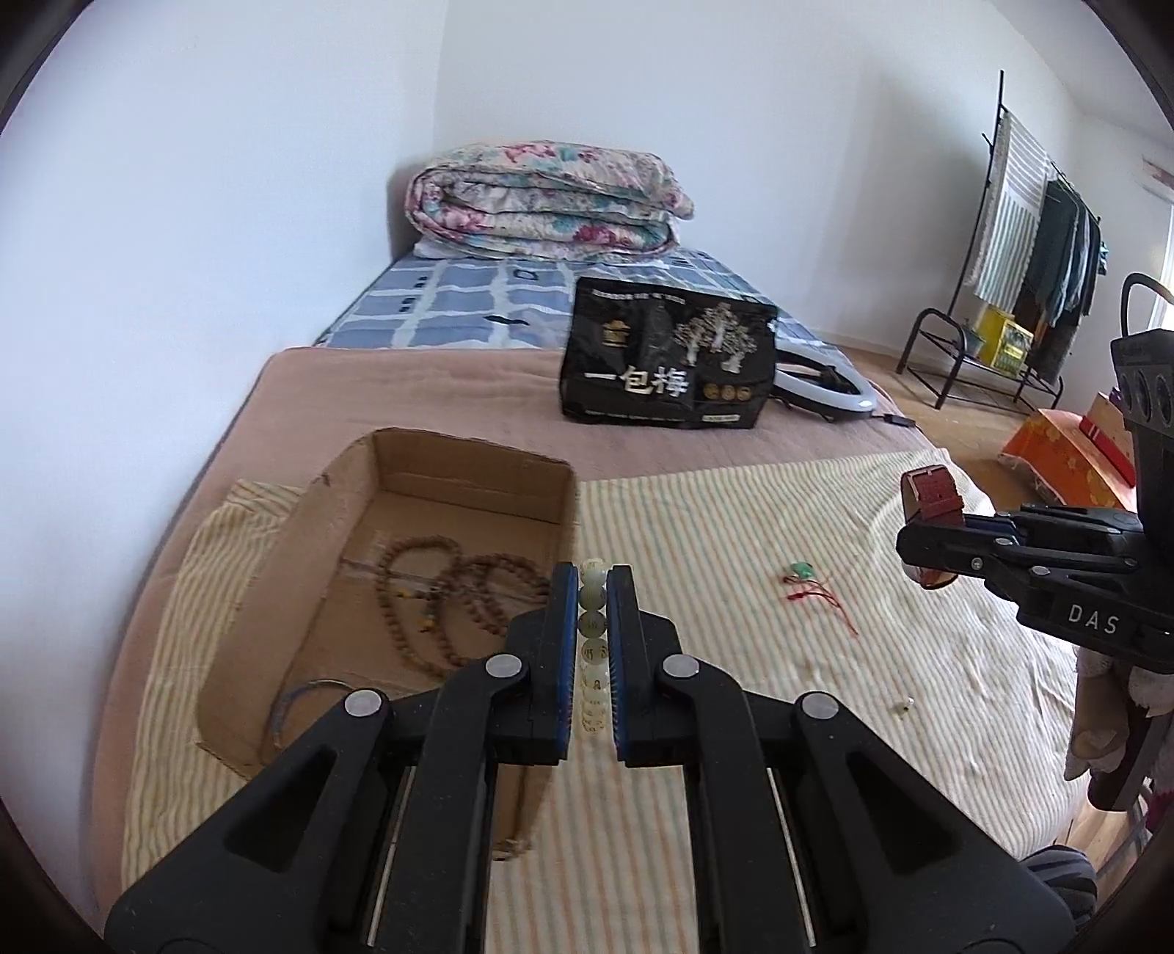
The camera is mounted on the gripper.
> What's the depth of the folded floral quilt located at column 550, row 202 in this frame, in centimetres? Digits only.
105.9
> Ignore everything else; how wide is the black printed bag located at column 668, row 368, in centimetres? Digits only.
15.7
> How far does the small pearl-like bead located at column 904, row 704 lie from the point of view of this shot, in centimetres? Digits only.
25.7
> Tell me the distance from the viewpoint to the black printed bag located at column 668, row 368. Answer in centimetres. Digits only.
49.4
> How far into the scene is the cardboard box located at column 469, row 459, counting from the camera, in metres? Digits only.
0.346
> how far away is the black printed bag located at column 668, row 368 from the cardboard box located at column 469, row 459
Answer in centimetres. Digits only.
25.6
